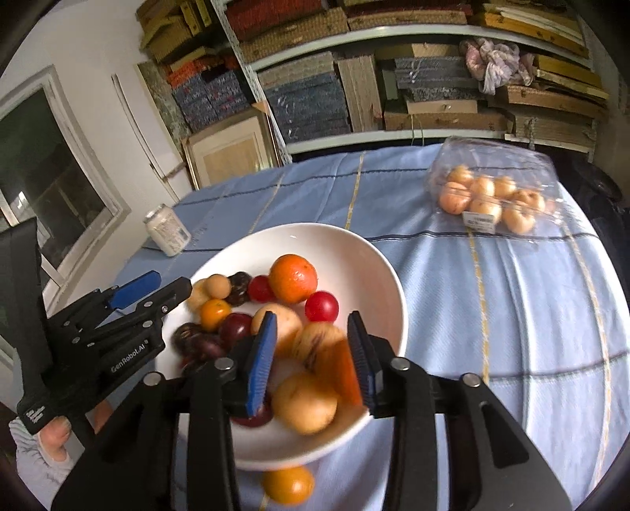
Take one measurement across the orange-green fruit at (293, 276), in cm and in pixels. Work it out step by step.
Actual size ≈ 4.4 cm
Edge pixels: (275, 295), (309, 262)
Apparent size = √((309 − 275)² + (295 − 262)²) = 47 px
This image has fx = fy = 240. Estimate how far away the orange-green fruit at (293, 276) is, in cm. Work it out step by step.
Depth = focal length × actual size / apparent size = 240 × 4.4 / 47 = 22.5 cm
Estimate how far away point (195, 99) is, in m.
1.150
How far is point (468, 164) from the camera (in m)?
0.249
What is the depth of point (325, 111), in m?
1.048
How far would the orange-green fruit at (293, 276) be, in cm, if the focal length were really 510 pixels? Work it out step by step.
Depth = focal length × actual size / apparent size = 510 × 4.4 / 47 = 47.7 cm
